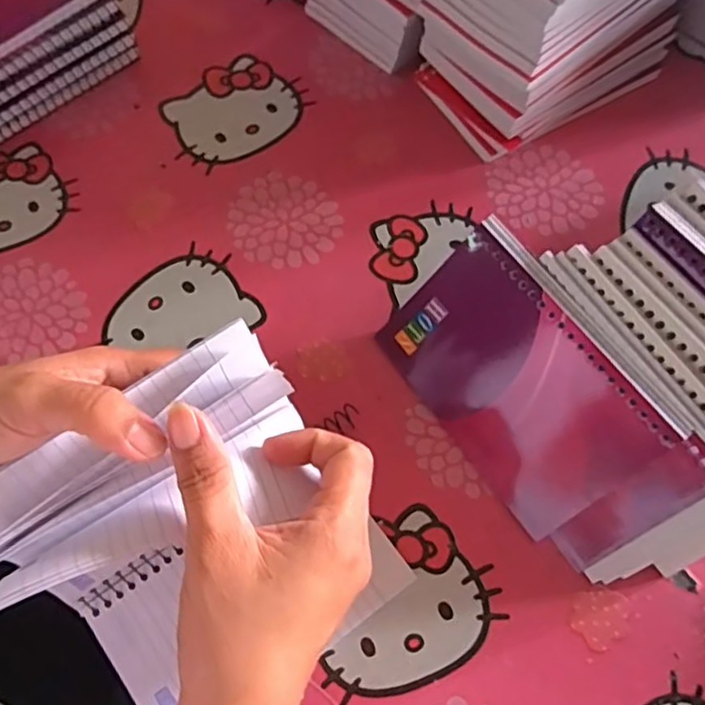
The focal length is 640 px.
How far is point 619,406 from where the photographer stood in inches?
10.93

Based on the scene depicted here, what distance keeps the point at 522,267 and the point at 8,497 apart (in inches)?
9.41

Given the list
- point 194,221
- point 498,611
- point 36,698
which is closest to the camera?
point 498,611

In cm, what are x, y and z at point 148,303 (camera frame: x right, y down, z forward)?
(-11.3, -2.6, 35.1)

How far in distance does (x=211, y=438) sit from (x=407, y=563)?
0.121 meters

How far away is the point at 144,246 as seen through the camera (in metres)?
0.366

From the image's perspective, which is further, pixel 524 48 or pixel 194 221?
pixel 194 221

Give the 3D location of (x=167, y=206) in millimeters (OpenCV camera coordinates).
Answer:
(-109, -85, 378)

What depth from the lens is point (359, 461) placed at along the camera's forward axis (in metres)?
0.251

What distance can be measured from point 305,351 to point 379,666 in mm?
157

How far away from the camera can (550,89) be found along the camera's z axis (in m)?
0.363

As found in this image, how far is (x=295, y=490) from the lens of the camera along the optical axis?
0.870ft

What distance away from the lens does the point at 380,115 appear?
0.406 m

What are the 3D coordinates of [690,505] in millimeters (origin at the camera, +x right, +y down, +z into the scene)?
(141, 65, 270)

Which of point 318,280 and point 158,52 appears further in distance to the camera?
point 158,52

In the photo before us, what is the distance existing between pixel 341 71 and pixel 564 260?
0.703 feet

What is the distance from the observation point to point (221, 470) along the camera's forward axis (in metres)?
0.227

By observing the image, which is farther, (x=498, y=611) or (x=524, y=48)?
(x=524, y=48)

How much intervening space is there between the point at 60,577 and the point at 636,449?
23.5cm

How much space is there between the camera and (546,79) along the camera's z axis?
350mm

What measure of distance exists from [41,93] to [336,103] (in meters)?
0.180

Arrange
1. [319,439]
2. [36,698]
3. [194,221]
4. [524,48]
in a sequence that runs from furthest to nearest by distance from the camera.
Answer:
[36,698] > [194,221] > [524,48] > [319,439]

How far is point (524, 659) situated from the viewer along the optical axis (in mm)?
279
